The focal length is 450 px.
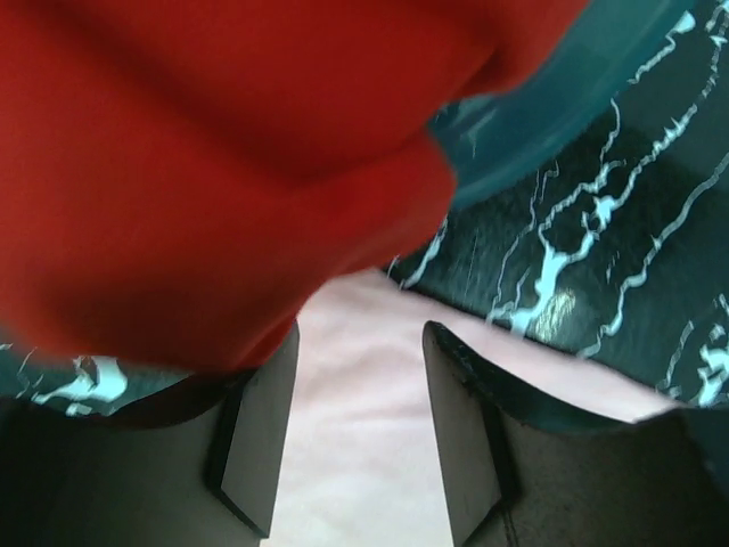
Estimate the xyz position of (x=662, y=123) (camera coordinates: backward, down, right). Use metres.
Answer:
(-0.169, -0.059, 0.114)

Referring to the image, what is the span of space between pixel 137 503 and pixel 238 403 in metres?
0.030

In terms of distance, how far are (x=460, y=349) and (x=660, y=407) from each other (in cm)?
15.7

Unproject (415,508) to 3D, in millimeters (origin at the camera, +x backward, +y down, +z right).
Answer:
(-231, 121, 26)

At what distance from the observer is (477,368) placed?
10.2cm

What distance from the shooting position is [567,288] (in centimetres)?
19.1

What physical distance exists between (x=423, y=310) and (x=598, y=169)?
9.1 centimetres

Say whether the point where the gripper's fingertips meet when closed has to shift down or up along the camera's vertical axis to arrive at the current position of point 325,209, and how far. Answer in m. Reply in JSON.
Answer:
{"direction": "up", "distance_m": 0.030}

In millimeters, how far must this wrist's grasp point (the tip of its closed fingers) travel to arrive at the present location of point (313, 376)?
66

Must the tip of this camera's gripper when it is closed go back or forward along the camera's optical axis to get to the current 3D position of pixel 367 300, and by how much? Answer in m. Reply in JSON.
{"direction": "forward", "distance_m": 0.044}

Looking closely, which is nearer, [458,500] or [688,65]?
[458,500]

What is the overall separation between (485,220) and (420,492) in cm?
14.3

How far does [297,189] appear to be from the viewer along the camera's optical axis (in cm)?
6.8

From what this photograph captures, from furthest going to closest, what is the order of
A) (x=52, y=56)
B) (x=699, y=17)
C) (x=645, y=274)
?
(x=645, y=274) → (x=699, y=17) → (x=52, y=56)

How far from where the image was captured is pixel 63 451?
0.136 ft

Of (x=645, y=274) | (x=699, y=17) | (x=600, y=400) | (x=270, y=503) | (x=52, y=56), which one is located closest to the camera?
(x=52, y=56)

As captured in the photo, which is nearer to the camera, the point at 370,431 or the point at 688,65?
the point at 688,65

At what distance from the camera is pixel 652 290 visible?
7.54 inches

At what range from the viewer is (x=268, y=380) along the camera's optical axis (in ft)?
0.352

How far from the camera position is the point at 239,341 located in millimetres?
88

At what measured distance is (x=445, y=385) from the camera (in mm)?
116

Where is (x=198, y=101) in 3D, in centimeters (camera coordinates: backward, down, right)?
(-6.1, -2.4, -2.3)

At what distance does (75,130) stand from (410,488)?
0.722 feet

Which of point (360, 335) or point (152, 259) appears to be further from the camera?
point (360, 335)

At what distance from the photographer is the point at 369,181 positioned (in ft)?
0.232

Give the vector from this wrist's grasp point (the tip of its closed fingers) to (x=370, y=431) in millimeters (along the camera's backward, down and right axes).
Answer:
(-66, 55, 4)

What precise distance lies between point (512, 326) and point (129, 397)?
182mm
